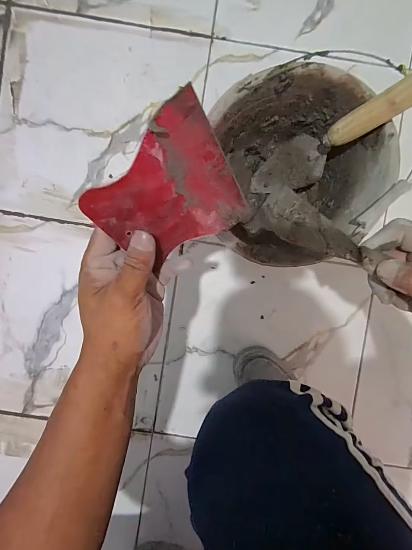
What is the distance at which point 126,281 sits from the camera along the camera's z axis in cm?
23.2

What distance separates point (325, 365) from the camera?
0.616 meters

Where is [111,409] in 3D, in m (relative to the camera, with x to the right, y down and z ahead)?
(-0.078, 0.110, 0.245)

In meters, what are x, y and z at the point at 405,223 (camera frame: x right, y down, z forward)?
(0.175, -0.045, 0.263)

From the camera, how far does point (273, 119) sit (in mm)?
498

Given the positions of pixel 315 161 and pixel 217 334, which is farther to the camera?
pixel 217 334

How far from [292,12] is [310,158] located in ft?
1.094

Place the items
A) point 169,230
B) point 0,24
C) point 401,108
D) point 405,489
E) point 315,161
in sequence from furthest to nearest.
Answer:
point 405,489 > point 0,24 > point 315,161 > point 401,108 > point 169,230

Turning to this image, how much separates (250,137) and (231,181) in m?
0.318

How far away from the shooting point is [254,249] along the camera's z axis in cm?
40.8

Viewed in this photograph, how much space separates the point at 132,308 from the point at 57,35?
635 millimetres

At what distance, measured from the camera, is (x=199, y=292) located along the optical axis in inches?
23.92

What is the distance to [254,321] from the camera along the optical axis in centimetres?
61.4

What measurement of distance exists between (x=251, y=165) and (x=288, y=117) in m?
0.104

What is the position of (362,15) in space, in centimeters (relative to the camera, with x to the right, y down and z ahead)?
(30.7, -51.0, 58.5)

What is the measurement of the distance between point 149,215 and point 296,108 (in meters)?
0.370

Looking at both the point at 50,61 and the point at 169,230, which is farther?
the point at 50,61

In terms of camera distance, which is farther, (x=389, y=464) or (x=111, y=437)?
(x=389, y=464)

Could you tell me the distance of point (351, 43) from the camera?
581 millimetres

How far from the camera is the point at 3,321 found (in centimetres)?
60.2

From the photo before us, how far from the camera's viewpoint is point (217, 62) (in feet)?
1.930

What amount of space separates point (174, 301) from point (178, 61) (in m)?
0.481

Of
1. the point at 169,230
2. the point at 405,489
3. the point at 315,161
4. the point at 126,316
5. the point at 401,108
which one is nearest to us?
the point at 126,316
